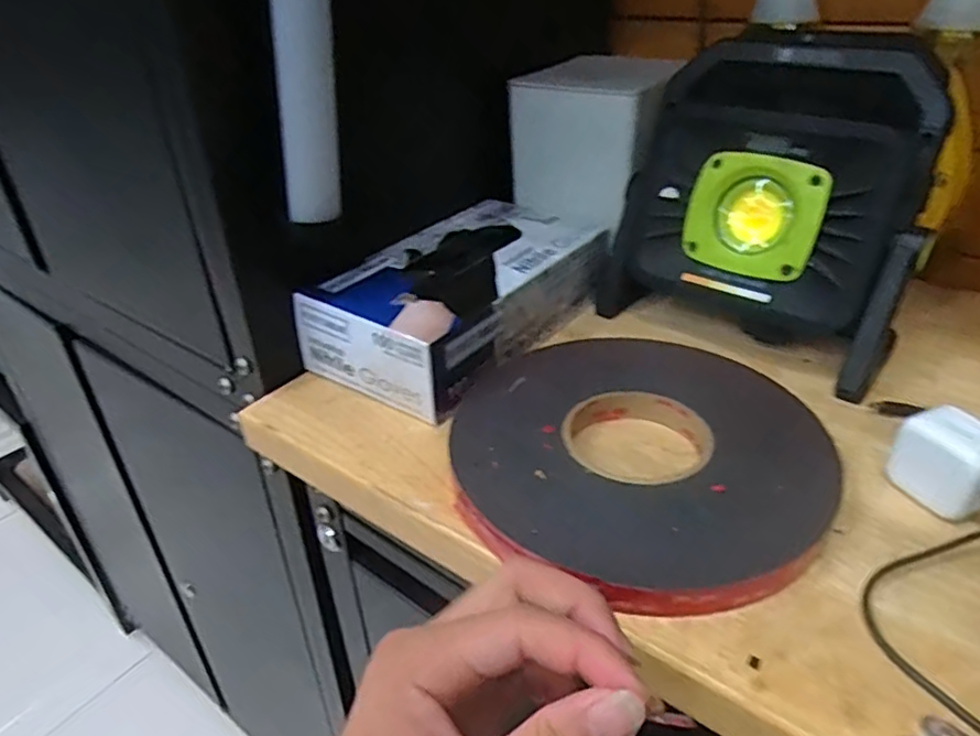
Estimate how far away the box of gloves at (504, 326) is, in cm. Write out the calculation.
Opposite edges: (317, 375), (607, 231)
Physical size ≈ 24.0 cm
Size in the image = √((607 − 317)² + (375 − 231)²) = 324 px
Focal length ≈ 660 px
Distance = focal length × physical size ÷ size in the image = 660 × 24.0 ÷ 324 = 48.9 cm
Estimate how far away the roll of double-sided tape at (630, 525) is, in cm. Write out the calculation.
Opposite edges: (453, 476), (842, 476)
Physical size ≈ 22.3 cm
Size in the image = 842 − 453 = 389 px
Distance = focal length × physical size ÷ size in the image = 660 × 22.3 ÷ 389 = 37.8 cm
